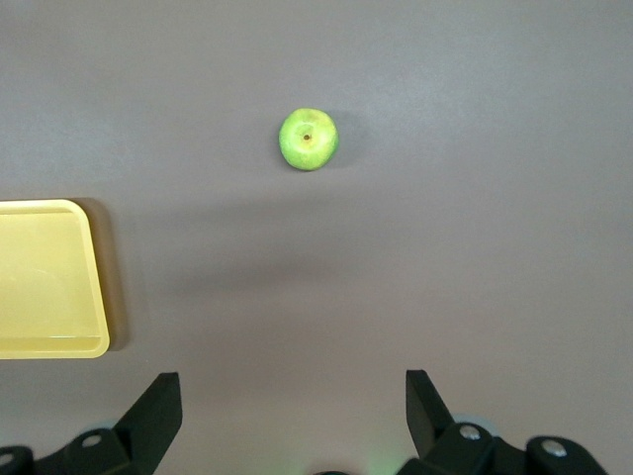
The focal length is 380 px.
### Let me know whether the apple located at (308,140) is farther from the camera than 50in.
No

### What depth does the camera see the spot at pixel (24,63) at? Report lengths in inches. Tell me briefly.
Roughly 21.8in from the viewpoint.

### How much more distant from the viewpoint is the spot at pixel (478,263) than the spot at pixel (450,18)? Report lengths in inches. Tell me briefly.
Roughly 3.0in.

### Camera-to-spot at pixel (41,182) range? Report lengths in inches. Tell me briefly.
Approximately 23.4in.

